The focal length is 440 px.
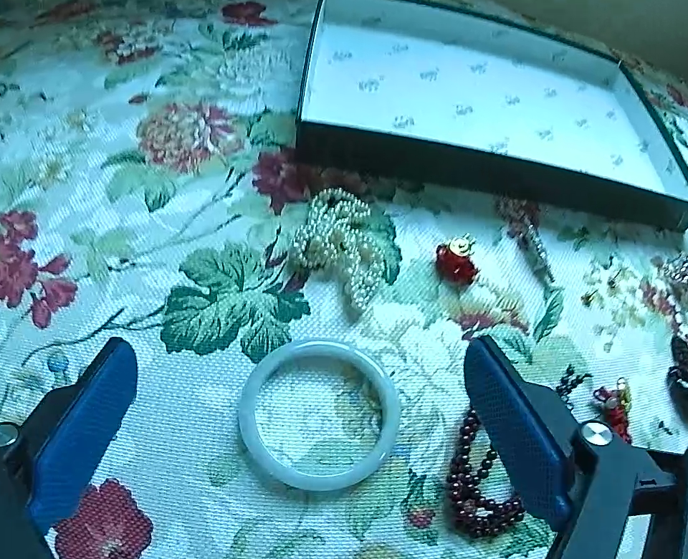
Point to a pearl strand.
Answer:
[345,239]

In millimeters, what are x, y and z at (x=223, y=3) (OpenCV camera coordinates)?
(-126, -296, 398)

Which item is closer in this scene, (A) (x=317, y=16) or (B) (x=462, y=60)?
(A) (x=317, y=16)

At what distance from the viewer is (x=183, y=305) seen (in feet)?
0.676

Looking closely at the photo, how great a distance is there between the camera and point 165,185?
0.241 meters

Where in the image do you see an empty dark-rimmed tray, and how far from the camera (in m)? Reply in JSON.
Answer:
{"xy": [489, 175], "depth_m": 0.261}

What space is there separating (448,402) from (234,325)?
0.109 m

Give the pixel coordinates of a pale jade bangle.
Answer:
[320,415]

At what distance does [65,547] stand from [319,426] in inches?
5.09

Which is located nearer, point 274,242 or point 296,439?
point 296,439

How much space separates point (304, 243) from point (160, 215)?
0.278ft

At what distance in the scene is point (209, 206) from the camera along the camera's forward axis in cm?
23.8

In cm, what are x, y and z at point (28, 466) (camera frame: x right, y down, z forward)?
(-5.7, 3.8, 6.2)

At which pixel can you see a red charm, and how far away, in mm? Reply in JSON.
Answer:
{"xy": [456, 261], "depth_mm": 232}

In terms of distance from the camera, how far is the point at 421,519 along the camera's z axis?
6.82 inches

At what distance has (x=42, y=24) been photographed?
0.327m

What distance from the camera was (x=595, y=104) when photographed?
0.366 meters

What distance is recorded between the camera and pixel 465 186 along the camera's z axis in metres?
0.273

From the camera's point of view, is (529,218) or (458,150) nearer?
(458,150)

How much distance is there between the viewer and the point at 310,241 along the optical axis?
0.222m

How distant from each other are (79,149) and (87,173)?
1.04 inches
